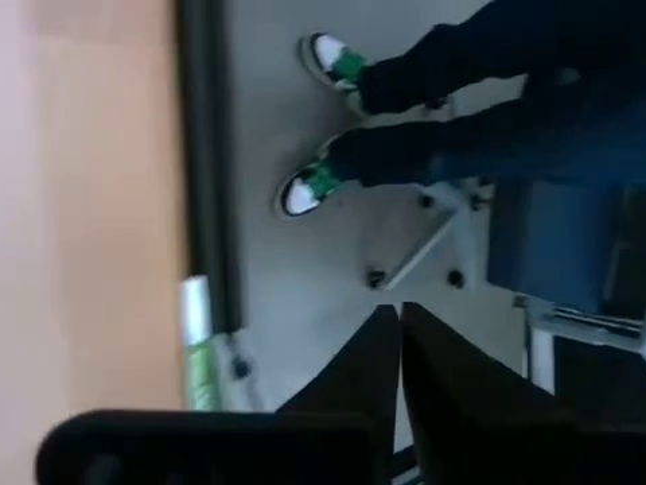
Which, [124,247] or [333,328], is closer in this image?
[124,247]

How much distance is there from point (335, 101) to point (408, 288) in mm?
637

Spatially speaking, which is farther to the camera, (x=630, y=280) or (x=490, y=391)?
(x=630, y=280)

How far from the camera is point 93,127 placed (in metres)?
0.178

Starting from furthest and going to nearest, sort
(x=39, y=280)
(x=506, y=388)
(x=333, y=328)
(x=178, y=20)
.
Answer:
(x=333, y=328) → (x=178, y=20) → (x=39, y=280) → (x=506, y=388)

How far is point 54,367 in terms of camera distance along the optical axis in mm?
175

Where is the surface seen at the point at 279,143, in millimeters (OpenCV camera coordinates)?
(-110, -252, 1119)

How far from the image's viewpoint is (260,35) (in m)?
1.068

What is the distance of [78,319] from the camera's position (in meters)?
0.179

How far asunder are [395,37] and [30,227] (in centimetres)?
121.4

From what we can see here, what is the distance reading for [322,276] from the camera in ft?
4.049

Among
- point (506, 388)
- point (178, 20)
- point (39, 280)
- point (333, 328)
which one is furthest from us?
point (333, 328)

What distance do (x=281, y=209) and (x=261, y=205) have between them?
54 millimetres

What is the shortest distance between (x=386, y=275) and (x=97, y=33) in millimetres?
1224

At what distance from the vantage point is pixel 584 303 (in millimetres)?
1054

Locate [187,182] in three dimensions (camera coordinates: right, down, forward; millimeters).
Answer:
(-62, -27, 202)

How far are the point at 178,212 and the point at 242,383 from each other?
9.1 cm

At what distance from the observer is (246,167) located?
1.078m

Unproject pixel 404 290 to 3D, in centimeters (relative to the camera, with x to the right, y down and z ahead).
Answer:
(26.8, 15.7, 142.2)

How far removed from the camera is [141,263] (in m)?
0.192

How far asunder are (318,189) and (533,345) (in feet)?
4.692

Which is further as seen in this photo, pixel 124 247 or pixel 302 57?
pixel 302 57

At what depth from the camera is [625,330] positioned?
0.921 metres
